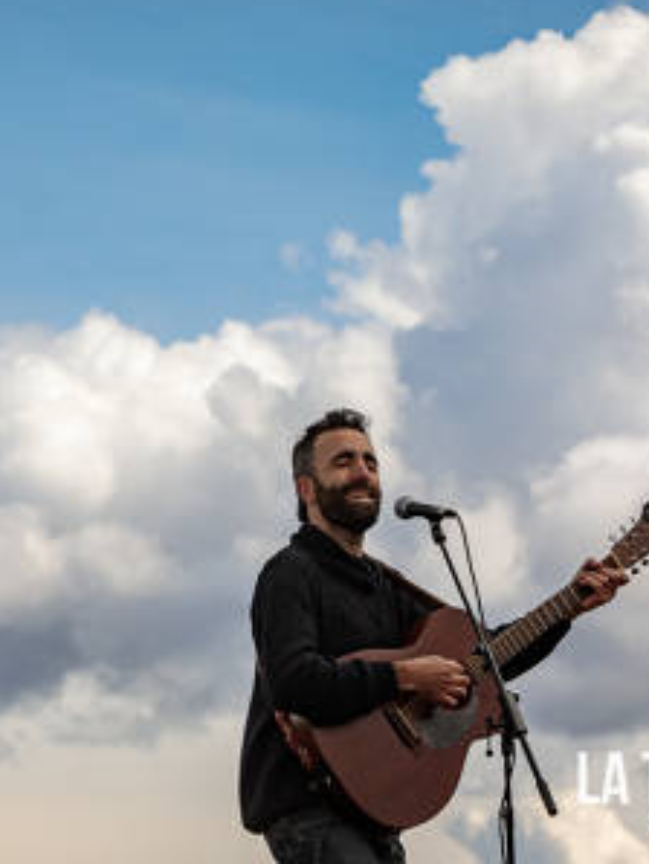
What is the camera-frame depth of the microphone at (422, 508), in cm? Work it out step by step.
Edges: (393, 507), (457, 511)
Actual size across the view ≈ 26.1 cm
Size in pixels = √((457 − 393)² + (511 − 507)²) = 64 px
Focal length ≈ 1500 px
Depth = focal length × actual size / size in pixels = 1500 × 26.1 / 64 = 611.7 cm
